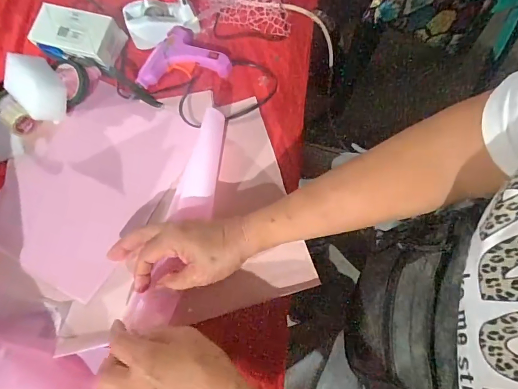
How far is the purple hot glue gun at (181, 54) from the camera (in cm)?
50.3
